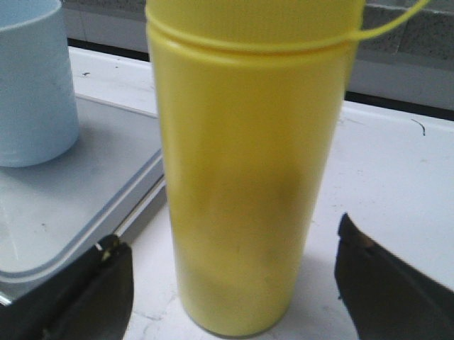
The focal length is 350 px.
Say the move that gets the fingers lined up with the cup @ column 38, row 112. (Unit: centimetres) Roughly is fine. Left by 10cm / up by 3cm
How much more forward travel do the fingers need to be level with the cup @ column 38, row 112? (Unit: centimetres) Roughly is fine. About 8cm
